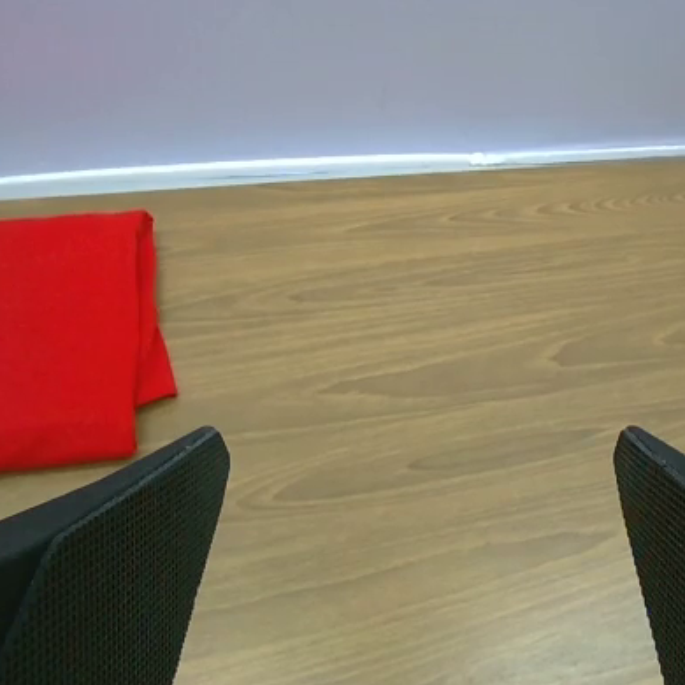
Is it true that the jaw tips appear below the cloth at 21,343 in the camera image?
Yes.
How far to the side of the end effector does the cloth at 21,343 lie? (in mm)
Close to 280mm left.
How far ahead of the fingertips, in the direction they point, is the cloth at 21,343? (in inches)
I'd say 8.7in.
